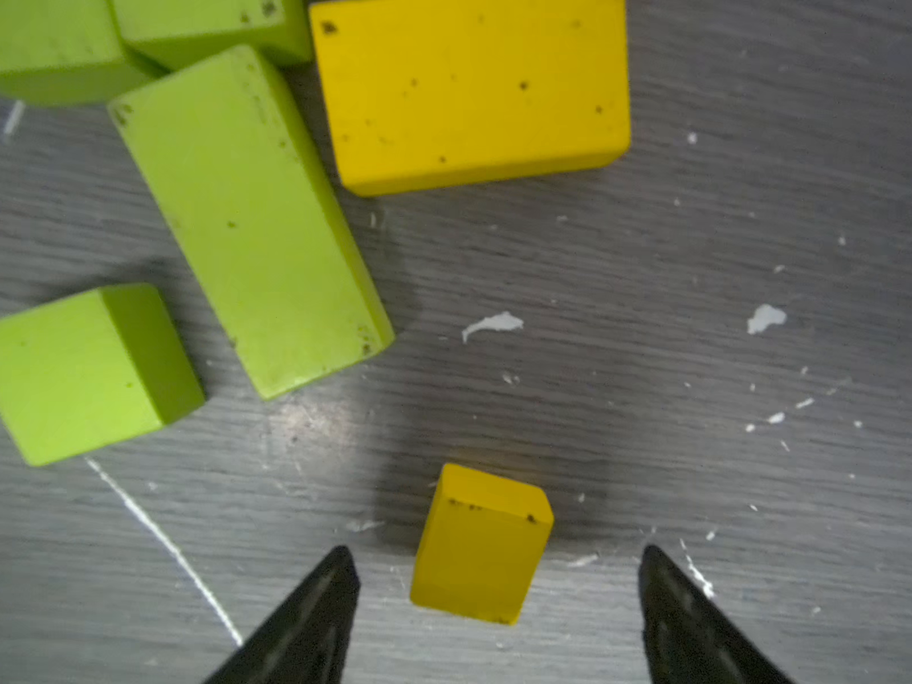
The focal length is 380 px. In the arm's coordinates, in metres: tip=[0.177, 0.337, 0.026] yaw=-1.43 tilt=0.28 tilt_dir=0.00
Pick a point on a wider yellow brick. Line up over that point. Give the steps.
Wider yellow brick: pixel (472, 96)
Going straight down, the gripper lands at: (508, 560)
Gap right in the picture ≈ -0.008 m
Gap up in the picture ≈ 0.098 m
Picture right, in the arm's axes = (cos(yaw), sin(yaw)) = (cos(-1.43), sin(-1.43)) = (0.140, -0.990)
Picture up, in the arm's axes = (-sin(yaw), cos(yaw)) = (0.990, 0.140)
Move = gap right * picture right + gap up * picture up = -0.008 * (0.140, -0.990) + 0.098 * (0.990, 0.140) = (0.096, 0.022) m
Goal = tip + move = (0.177, 0.337) + (0.096, 0.022) = (0.273, 0.359) m
Length of the move = sqrt(0.096^2 + 0.022^2) = 0.098 m
Already lined up (within 0.02 m)? 0.098 >= 0.02, so no
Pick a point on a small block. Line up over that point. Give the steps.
Small block: pixel (482, 544)
Going straight down, the gripper lands at: (508, 560)
Gap right in the picture ≈ -0.007 m
Gap up in the picture ≈ 0.004 m
Picture right, in the arm's axes = (cos(yaw), sin(yaw)) = (cos(-1.43), sin(-1.43)) = (0.140, -0.990)
Picture up, in the arm's axes = (-sin(yaw), cos(yaw)) = (0.990, 0.140)
Move = gap right * picture right + gap up * picture up = -0.007 * (0.140, -0.990) + 0.004 * (0.990, 0.140) = (0.003, 0.007) m
Goal = tip + move = (0.177, 0.337) + (0.003, 0.007) = (0.180, 0.344) m
Length of the move = sqrt(0.003^2 + 0.007^2) = 0.008 m
Already lined up (within 0.02 m)? 0.008 < 0.02, so yes
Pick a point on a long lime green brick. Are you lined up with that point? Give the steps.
Long lime green brick: pixel (249, 218)
Going straight down, the gripper lands at: (508, 560)
Gap right in the picture ≈ -0.054 m
Gap up in the picture ≈ 0.075 m
Picture right, in the arm's axes = (cos(yaw), sin(yaw)) = (cos(-1.43), sin(-1.43)) = (0.140, -0.990)
Picture up, in the arm's axes = (-sin(yaw), cos(yaw)) = (0.990, 0.140)
Move = gap right * picture right + gap up * picture up = -0.054 * (0.140, -0.990) + 0.075 * (0.990, 0.140) = (0.067, 0.064) m
Goal = tip + move = (0.177, 0.337) + (0.067, 0.064) = (0.244, 0.401) m
Length of the move = sqrt(0.067^2 + 0.064^2) = 0.093 m
Lined up (within 0.02 m)? 0.093 >= 0.02, so no
